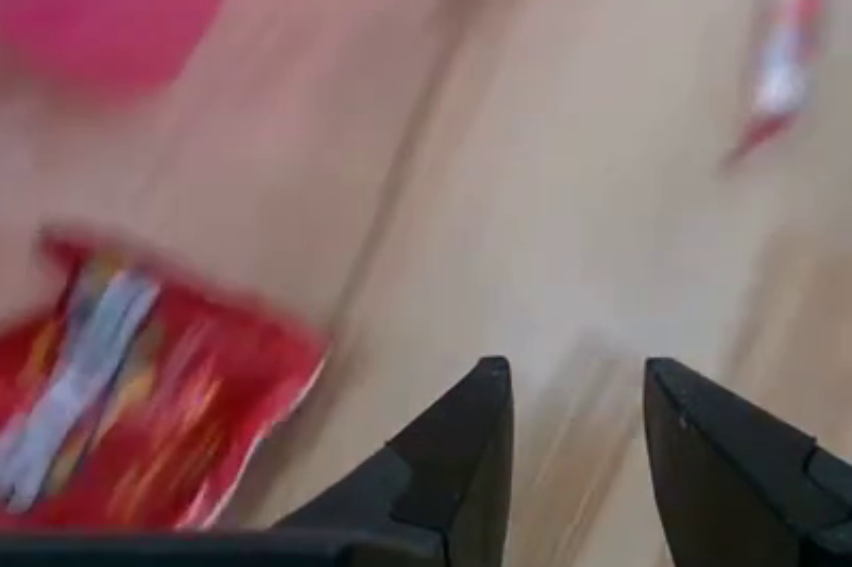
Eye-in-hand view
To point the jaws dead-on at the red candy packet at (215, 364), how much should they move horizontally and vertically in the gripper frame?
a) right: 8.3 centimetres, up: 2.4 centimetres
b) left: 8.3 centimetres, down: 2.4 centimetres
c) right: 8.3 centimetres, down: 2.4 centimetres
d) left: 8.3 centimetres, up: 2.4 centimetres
b
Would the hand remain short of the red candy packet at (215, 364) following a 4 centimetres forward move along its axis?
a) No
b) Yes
b
